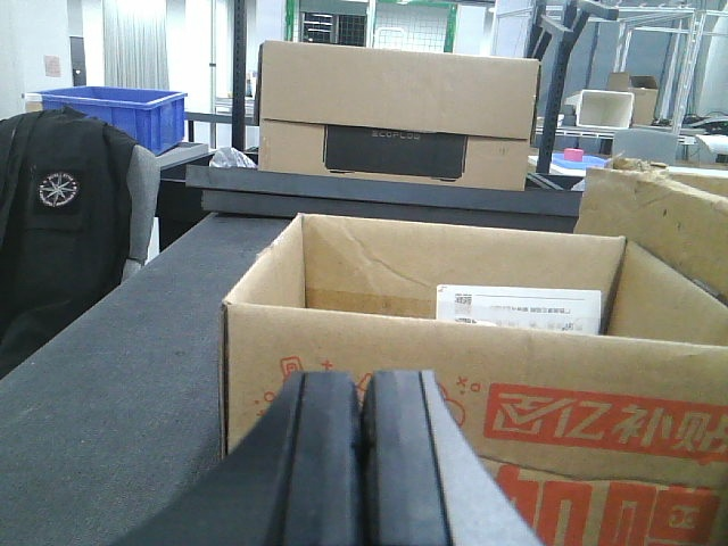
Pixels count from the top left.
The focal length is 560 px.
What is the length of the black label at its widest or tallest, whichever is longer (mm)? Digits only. 243
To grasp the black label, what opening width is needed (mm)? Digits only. 75
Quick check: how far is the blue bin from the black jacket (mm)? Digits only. 591
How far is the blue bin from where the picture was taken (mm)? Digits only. 1564
